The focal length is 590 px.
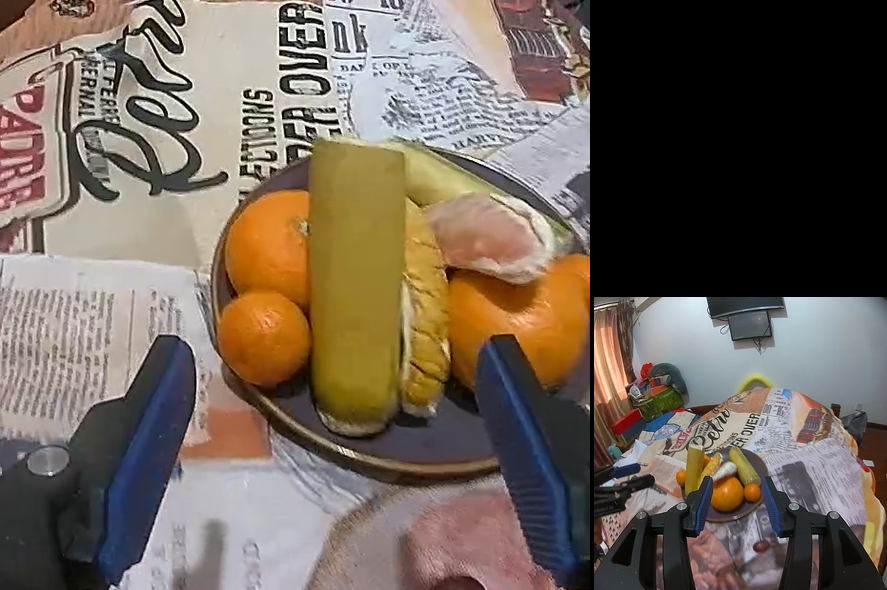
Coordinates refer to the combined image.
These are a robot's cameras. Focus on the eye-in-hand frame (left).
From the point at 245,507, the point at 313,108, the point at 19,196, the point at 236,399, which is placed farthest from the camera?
the point at 313,108

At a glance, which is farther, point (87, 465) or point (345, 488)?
point (345, 488)

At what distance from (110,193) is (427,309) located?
193mm

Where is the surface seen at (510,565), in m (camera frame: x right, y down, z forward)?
(0.080, 0.109, 0.201)

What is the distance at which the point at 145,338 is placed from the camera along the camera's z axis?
262 mm

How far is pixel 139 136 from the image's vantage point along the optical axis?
0.379m

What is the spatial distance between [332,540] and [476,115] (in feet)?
1.035

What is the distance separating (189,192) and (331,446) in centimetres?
17.5

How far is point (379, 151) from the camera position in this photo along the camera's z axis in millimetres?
201

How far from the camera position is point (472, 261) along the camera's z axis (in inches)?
8.91

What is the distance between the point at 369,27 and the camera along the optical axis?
50.1 cm

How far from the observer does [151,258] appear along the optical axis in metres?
0.283

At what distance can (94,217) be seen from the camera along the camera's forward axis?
29.9cm

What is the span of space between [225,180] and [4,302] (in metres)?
0.145

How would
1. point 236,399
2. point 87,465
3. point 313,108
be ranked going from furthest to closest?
point 313,108 → point 236,399 → point 87,465

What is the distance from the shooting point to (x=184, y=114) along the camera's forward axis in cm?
40.7

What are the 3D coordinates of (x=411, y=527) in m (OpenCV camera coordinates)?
(0.043, 0.093, 0.215)

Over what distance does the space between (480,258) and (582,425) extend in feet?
0.481

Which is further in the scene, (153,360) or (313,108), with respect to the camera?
(313,108)

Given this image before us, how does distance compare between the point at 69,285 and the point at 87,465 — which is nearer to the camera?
the point at 87,465

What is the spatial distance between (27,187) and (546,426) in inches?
12.22

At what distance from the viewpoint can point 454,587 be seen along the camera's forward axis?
18.8 cm

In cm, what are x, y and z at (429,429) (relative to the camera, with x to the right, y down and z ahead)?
(5.6, 5.8, 24.1)
